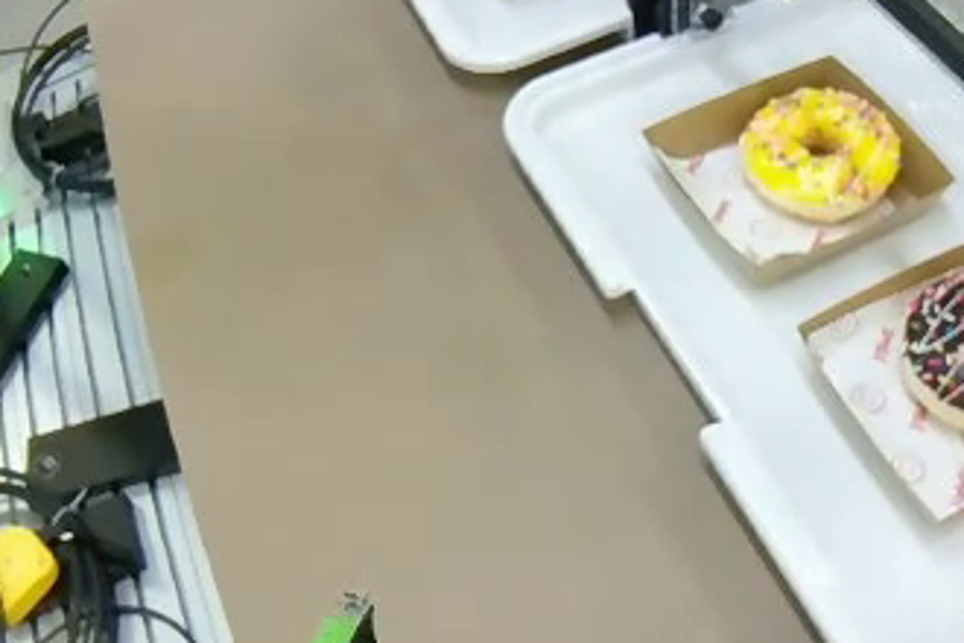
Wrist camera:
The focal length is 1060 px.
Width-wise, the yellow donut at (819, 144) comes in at 3.6 inches.
